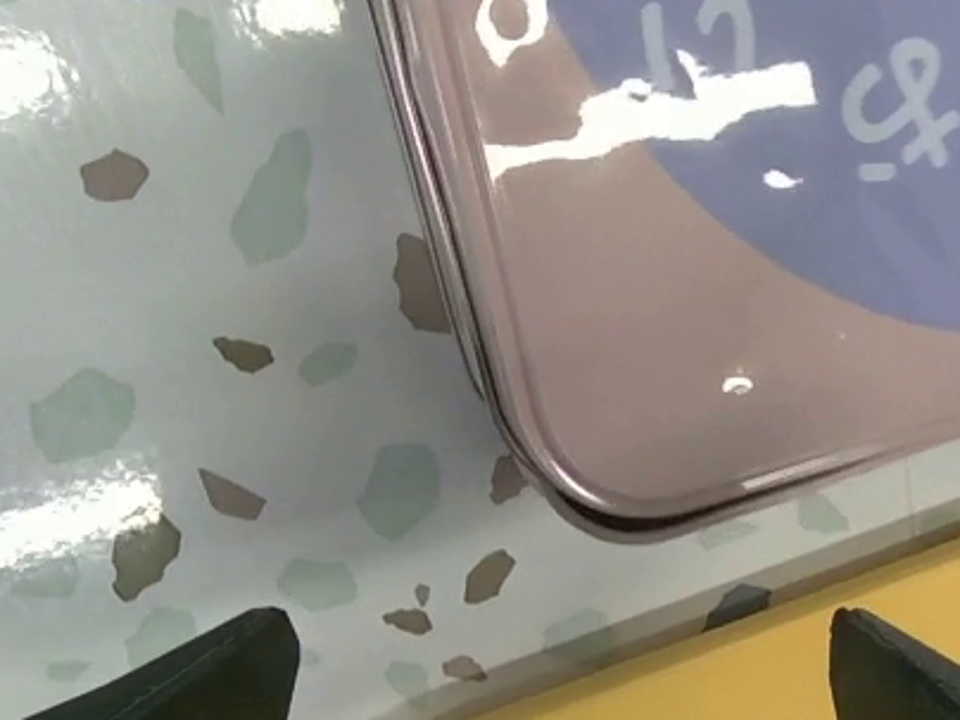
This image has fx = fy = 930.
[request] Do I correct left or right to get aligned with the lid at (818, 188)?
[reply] Right.
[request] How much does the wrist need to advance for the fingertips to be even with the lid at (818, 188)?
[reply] Approximately 0.025 metres.
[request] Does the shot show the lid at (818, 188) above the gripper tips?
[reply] Yes.
